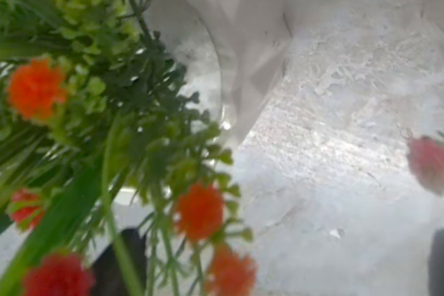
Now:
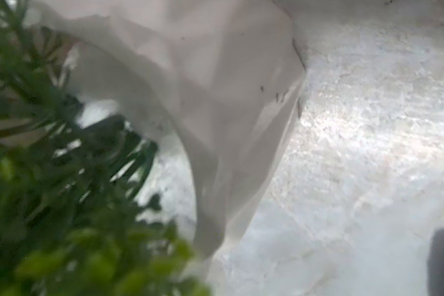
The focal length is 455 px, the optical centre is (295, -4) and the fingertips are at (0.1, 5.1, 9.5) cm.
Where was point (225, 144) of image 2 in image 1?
[241, 59]
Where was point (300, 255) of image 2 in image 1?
[274, 191]
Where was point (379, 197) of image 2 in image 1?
[341, 142]
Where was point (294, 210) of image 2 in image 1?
[272, 152]
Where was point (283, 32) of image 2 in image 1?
[278, 4]
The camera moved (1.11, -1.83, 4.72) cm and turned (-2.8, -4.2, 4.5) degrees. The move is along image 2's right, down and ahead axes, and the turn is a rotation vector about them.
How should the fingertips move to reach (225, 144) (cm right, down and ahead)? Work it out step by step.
Match in image 1: (241, 59)
Lens distortion: small
With the camera's turn undone = (241, 59) rotated by (2.8, 4.2, -4.5) degrees = (279, 39)
Parallax in y = 39 - 144 = -105 px
Pixels from centre = 39 - (-4) = 43 px
Depth = (focal length · move down - pixels from centre · move ahead) / parallax = (455 · (-1.83) - 43 · 4.72) / (-105) = (-832.65 - 202.96) / (-105) = -1035.61 / (-105) = 9.9 cm
Right of the camera ≈ -1.5 cm
Down from the camera ≈ 3.0 cm
Offset = (right, down, depth) - fingertips = (-1.5, 3.0, 9.9) - (0.1, 5.1, 9.5) = (-1.6, -2.1, 0.4) cm
Is that point where the fingertips would close? maybe
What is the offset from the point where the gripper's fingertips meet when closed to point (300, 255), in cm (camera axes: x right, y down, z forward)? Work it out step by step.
Match in image 1: (274, 191)
Lens distortion: small
With the camera's turn undone = (274, 191) rotated by (2.8, 4.2, -4.5) degrees = (322, 165)
Parallax in y = 165 - 255 = -90 px
Pixels from centre = 165 - (-4) = 169 px
Depth = (focal length · move down - pixels from centre · move ahead) / parallax = (455 · (-1.83) - 169 · 4.72) / (-90) = (-832.65 - 797.68) / (-90) = -1630.33 / (-90) = 18.1 cm
Right of the camera ≈ 0.2 cm
Down from the camera ≈ 9.6 cm
Offset = (right, down, depth) - fingertips = (0.2, 9.6, 18.1) - (0.1, 5.1, 9.5) = (0.1, 4.5, 8.6) cm
Is that point where the fingertips would close? no
